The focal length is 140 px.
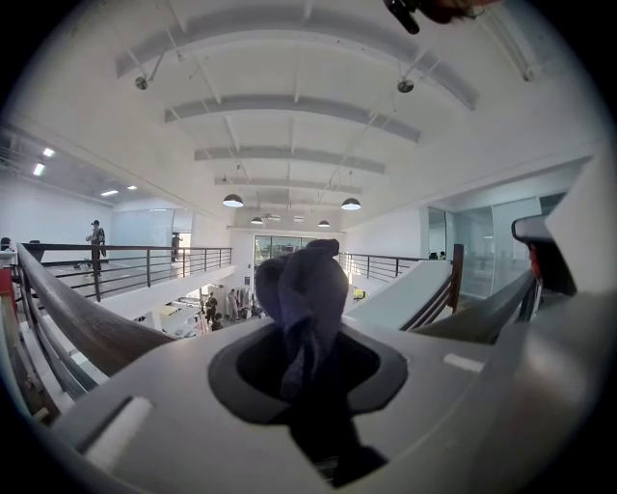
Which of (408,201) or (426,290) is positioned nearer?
(426,290)

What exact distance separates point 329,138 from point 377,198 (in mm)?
1921

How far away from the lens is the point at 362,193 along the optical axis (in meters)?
4.076

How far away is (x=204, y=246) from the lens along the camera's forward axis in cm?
381.0

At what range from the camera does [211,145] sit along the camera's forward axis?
2292mm

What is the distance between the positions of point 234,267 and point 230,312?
5.981 feet

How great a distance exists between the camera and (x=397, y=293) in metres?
1.404

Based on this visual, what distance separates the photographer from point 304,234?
225.01 inches

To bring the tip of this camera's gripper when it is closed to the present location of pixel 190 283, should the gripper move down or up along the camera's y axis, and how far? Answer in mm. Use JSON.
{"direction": "down", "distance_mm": 805}

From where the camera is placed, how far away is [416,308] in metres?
1.433

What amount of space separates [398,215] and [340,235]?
3112mm

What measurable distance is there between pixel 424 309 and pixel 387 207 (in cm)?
236.6

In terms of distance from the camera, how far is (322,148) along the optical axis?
258.6 cm

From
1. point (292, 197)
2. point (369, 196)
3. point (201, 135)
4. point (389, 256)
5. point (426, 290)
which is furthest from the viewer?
point (292, 197)

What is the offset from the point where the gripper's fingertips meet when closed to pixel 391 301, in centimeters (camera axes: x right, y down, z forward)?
(90.0, 54.4, 128.4)

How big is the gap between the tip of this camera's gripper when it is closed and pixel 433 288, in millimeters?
2153

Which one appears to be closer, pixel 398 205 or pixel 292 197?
pixel 398 205

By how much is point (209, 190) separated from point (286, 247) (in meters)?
3.442

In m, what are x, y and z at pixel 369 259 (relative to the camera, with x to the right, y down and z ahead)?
(1.762, 0.362, 3.957)

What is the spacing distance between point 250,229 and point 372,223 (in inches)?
171.11

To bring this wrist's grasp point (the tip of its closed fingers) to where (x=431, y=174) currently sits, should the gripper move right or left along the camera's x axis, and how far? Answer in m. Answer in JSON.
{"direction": "right", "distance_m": 2.011}

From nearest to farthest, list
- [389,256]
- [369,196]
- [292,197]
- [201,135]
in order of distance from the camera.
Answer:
[201,135]
[389,256]
[369,196]
[292,197]

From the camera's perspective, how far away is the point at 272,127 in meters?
2.075

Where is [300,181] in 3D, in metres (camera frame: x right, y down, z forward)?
(-0.211, -1.787, 3.823)

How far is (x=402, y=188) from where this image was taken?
252.8 centimetres

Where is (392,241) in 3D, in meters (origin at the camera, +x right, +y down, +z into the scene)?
(1.927, -0.107, 3.031)
